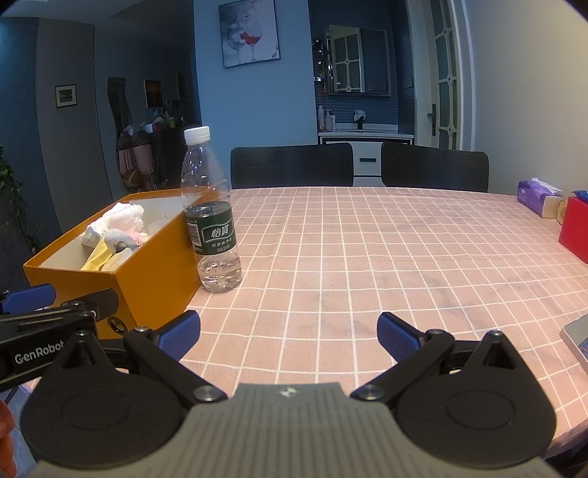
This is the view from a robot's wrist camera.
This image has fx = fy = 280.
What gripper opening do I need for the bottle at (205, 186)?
~5.7 cm
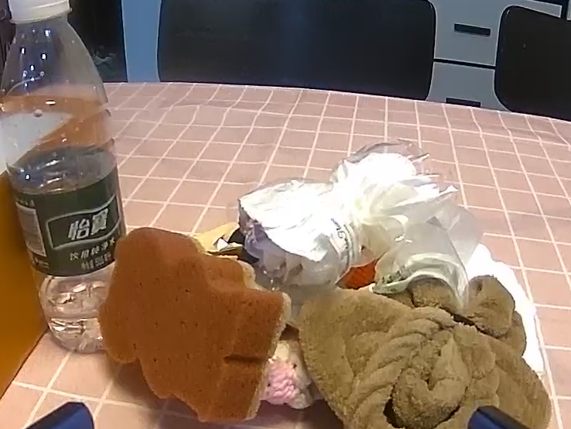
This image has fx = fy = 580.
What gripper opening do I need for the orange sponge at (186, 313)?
~7.5 cm
